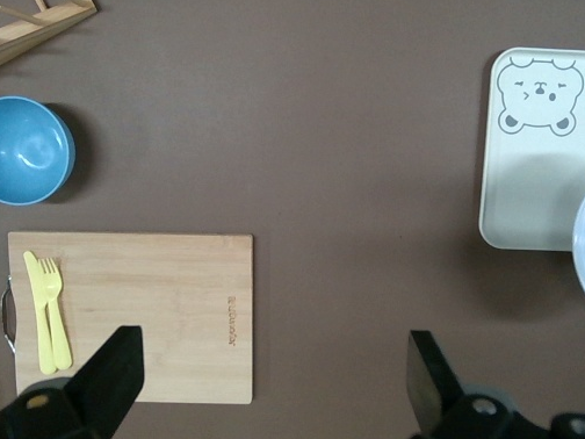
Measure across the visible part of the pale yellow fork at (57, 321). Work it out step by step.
Actual span ≈ 15.5 cm
Opposite edges: (48, 258), (65, 368)
Span in pixels = √((65 - 48)² + (368 - 258)²) = 111 px
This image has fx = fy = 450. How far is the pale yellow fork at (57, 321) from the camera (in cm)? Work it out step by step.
Depth = focal length × actual span / span in pixels = 450 × 15.5 / 111 = 62.8 cm
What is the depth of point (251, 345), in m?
0.62
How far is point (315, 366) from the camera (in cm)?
63.0
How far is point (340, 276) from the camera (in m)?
0.62
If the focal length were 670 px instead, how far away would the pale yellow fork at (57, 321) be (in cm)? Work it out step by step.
Depth = focal length × actual span / span in pixels = 670 × 15.5 / 111 = 93.6 cm
